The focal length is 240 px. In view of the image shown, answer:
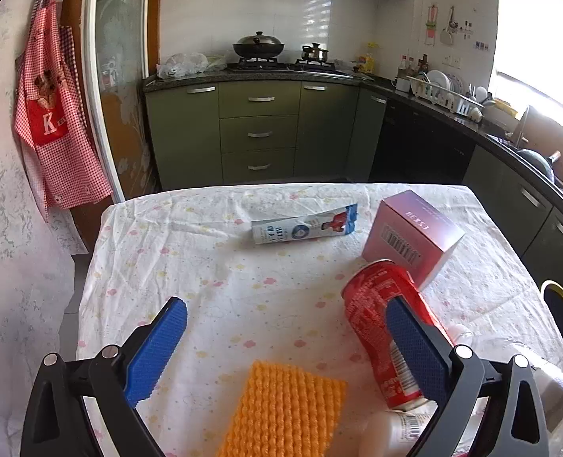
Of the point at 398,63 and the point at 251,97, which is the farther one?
the point at 398,63

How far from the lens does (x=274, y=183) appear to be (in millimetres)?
1609

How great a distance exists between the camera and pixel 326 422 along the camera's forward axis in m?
0.113

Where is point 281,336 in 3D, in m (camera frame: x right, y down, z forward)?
(0.000, 0.089, 0.188)

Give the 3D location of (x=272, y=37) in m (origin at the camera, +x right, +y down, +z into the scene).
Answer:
(-0.057, -1.179, 1.171)

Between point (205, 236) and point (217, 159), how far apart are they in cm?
123.5

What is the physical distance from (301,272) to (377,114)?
1321 millimetres

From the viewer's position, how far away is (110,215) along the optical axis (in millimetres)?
256

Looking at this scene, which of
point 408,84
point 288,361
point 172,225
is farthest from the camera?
point 408,84

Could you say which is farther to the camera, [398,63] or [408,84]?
[398,63]

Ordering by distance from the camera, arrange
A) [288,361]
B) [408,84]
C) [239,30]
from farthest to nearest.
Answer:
[239,30]
[408,84]
[288,361]

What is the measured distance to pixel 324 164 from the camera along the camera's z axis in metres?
1.626

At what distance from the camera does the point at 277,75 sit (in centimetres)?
115.4

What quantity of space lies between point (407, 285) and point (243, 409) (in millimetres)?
139

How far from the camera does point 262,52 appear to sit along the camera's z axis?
1185mm

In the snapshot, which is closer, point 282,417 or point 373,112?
point 282,417

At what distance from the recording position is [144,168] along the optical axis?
3.669ft

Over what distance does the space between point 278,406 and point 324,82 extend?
1.502m

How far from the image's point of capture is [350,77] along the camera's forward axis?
129.1 centimetres

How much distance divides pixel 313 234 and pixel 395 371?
0.555 feet

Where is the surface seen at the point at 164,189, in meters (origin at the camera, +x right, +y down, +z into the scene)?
(-0.739, -0.247, 1.405)

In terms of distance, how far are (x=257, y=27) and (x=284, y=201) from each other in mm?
1740

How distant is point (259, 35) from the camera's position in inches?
45.03
